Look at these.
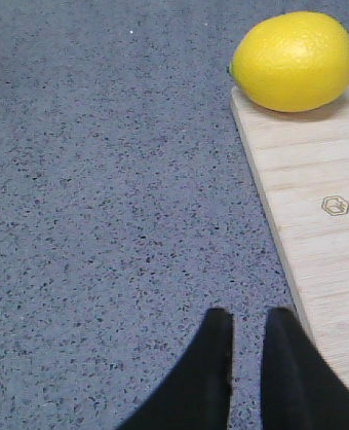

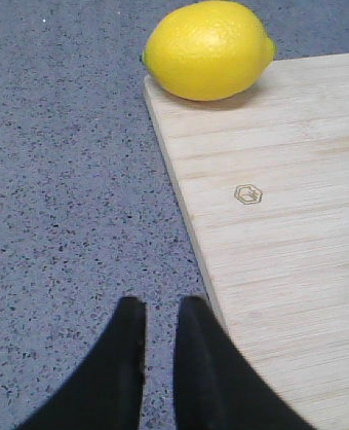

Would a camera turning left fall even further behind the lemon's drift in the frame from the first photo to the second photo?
no
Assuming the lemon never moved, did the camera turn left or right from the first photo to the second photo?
right
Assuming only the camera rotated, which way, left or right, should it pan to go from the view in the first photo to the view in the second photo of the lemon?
right
